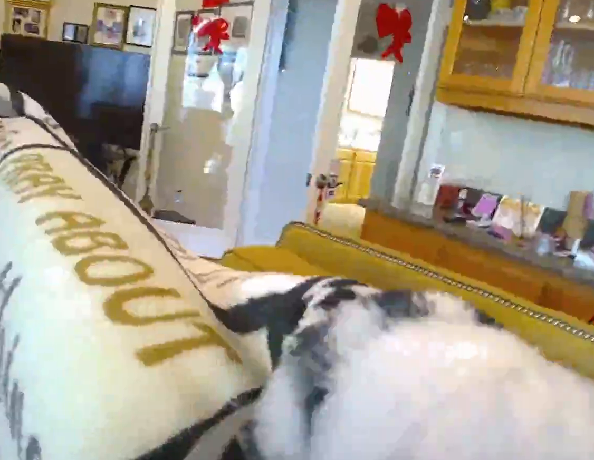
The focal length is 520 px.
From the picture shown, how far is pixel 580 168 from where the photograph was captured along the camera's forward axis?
205.6 cm

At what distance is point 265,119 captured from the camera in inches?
150.36

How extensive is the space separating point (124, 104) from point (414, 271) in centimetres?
390.3

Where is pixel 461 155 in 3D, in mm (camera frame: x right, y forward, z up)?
(803, 2482, 378)

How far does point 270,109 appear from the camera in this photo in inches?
149.32

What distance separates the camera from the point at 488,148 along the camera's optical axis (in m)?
2.372

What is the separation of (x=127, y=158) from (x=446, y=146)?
9.092 feet

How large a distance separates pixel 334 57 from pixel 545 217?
107.2 centimetres

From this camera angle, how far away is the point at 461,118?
2.483m

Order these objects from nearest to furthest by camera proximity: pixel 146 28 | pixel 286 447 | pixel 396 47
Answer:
pixel 286 447 < pixel 396 47 < pixel 146 28

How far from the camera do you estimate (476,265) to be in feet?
5.665

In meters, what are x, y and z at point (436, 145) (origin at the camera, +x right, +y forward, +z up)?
(0.704, 2.592, 0.440)

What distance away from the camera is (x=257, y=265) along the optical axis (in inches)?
41.23

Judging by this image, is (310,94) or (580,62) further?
(310,94)

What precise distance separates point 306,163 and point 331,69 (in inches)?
55.73

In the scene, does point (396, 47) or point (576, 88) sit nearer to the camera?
point (576, 88)

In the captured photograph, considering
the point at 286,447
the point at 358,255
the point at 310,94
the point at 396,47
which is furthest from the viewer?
the point at 310,94

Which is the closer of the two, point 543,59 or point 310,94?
point 543,59

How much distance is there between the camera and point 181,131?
3.991 meters

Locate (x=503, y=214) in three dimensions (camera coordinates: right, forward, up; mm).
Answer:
(789, 1918, 65)

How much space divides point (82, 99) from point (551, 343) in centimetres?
449.0

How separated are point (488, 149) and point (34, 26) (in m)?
4.346

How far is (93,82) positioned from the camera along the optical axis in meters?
4.390
